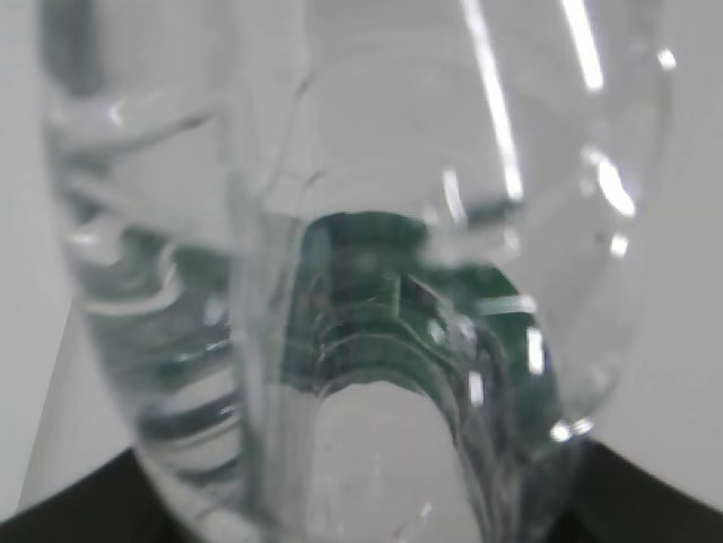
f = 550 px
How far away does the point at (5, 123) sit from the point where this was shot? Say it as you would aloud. forty-four centimetres
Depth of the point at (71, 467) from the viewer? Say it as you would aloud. forty-four centimetres
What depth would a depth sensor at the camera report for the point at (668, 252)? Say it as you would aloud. thirty-four centimetres
